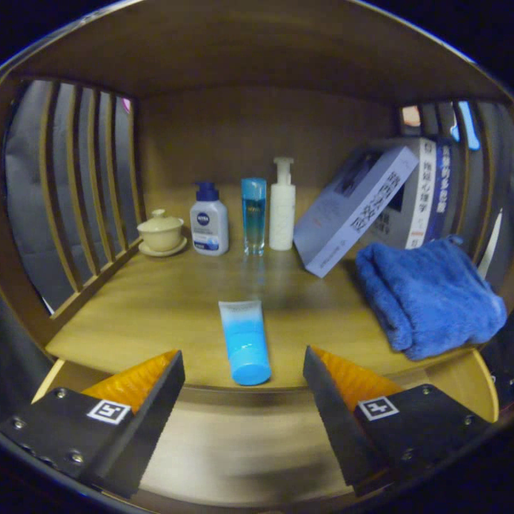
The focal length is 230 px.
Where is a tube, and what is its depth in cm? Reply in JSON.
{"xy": [242, 313], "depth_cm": 22.6}
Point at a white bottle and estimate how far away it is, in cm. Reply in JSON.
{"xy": [207, 211], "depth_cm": 35.0}
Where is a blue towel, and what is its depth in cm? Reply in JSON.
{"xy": [435, 304], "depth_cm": 16.2}
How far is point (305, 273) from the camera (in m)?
0.33
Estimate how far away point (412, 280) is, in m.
0.20
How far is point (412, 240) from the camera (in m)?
0.28
